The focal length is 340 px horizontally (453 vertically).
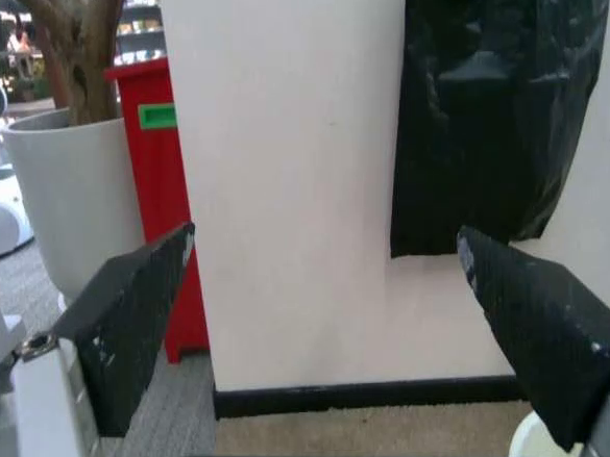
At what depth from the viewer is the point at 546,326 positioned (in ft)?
0.283

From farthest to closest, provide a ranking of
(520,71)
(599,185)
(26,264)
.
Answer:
(26,264) → (599,185) → (520,71)

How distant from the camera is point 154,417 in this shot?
2.585 feet

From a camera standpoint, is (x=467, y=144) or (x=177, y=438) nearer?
(x=467, y=144)

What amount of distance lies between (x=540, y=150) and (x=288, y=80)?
422 mm

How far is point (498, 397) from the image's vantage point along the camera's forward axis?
0.773 meters

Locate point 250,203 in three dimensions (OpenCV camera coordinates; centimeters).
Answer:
(-10.3, -3.6, 64.5)

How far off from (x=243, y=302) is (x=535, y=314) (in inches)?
25.79

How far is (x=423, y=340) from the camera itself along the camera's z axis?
0.739 metres

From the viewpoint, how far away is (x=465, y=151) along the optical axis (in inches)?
22.64

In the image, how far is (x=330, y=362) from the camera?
0.756 metres

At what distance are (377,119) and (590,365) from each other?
1.822 ft

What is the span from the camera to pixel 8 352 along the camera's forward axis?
35.03 inches

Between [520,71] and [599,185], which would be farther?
[599,185]

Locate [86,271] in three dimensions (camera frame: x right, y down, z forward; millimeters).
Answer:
(-570, 84, 859)

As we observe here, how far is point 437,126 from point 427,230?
13.5 centimetres

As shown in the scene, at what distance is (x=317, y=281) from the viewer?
69.5 centimetres

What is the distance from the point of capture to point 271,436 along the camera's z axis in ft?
2.424

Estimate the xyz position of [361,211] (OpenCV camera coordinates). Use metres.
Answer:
(0.108, -0.024, 0.651)

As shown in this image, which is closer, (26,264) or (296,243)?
(296,243)

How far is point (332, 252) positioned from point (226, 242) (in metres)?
0.210

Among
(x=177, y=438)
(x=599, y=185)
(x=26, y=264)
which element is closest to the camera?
(x=599, y=185)

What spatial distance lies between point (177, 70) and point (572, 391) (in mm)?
612
